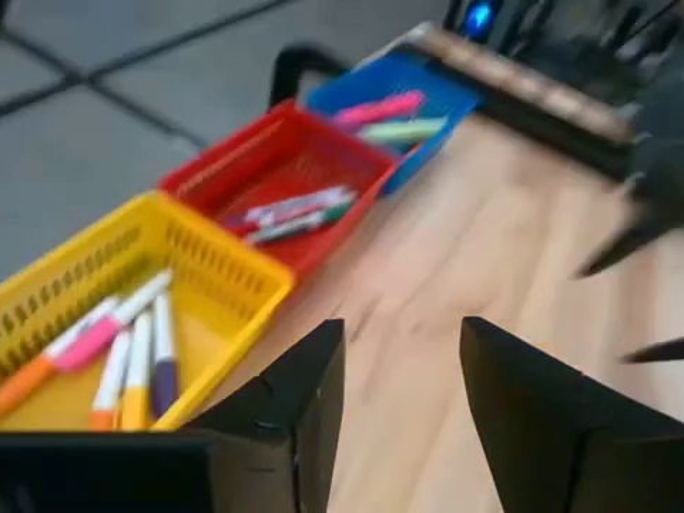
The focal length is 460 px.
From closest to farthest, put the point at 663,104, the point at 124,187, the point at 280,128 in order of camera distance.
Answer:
the point at 663,104 < the point at 280,128 < the point at 124,187

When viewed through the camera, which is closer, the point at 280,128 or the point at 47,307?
the point at 47,307

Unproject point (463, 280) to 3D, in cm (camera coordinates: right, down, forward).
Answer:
(10.1, 2.0, 37.8)

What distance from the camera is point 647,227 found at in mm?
233

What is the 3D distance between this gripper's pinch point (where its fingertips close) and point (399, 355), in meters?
0.22

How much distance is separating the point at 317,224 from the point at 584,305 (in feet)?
0.78

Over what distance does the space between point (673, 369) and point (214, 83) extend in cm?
207.1

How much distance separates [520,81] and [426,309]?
46.4 cm

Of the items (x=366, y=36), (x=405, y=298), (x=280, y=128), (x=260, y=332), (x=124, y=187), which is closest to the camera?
(x=260, y=332)

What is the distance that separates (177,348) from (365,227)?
183mm

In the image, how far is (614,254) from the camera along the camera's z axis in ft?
0.81

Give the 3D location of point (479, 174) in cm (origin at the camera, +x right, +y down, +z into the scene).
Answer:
(14.6, -8.7, 48.4)

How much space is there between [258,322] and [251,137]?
176mm

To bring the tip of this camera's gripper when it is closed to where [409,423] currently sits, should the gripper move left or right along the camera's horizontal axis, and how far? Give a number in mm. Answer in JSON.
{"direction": "right", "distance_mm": 27}

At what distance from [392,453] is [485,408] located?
0.668 ft

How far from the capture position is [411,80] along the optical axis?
49.2cm

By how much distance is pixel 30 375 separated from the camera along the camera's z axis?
25.3 cm

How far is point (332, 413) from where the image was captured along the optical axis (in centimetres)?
8.6

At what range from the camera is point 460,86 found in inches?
22.72

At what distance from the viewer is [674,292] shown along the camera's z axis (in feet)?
1.37

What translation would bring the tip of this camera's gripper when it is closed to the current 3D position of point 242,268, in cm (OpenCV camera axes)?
(-7.5, -1.3, 17.6)

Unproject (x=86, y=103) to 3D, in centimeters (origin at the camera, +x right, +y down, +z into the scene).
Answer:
(-96.1, -57.7, 178.1)

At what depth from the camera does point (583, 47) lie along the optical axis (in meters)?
2.52

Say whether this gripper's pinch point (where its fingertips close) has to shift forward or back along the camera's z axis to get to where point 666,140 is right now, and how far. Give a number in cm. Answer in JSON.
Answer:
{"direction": "forward", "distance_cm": 10.6}

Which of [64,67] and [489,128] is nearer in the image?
[489,128]

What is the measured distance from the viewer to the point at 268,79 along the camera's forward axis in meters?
2.18

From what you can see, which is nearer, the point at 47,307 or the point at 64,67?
the point at 47,307
